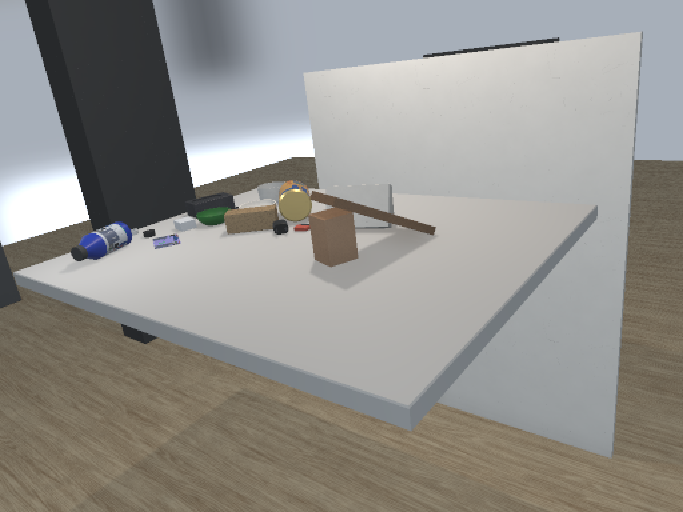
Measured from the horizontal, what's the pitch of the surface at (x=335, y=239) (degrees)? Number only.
90
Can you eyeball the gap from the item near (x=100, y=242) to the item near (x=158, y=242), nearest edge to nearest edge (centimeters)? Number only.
4.3
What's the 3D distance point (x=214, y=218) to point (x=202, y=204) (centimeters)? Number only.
12.3
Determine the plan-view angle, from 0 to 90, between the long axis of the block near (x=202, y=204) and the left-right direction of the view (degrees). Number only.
37
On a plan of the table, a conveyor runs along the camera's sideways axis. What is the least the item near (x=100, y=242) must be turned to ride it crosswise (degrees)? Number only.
22
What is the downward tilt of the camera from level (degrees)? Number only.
20
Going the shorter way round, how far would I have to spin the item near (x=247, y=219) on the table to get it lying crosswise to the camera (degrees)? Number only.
0
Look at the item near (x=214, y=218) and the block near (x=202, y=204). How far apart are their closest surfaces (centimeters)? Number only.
4.4
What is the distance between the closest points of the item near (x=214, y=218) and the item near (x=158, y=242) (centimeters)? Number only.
6.0
